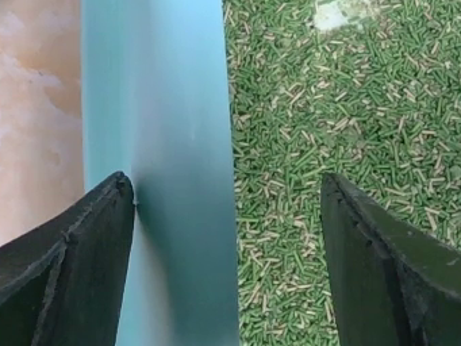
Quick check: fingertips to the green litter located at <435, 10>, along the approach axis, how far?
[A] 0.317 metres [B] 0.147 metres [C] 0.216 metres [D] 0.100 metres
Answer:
B
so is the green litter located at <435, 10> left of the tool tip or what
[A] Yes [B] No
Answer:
B
